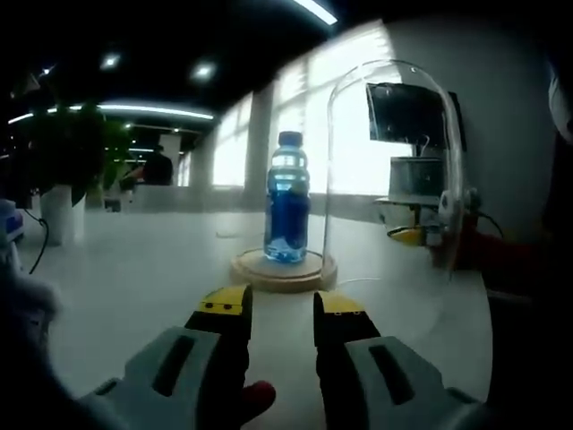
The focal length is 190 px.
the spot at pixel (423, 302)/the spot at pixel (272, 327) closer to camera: The spot at pixel (272, 327).
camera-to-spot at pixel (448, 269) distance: 26.8 cm.
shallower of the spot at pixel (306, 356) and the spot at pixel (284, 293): The spot at pixel (306, 356).
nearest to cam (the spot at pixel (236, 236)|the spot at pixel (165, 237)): The spot at pixel (165, 237).
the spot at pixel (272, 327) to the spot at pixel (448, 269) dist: 35.1 cm.
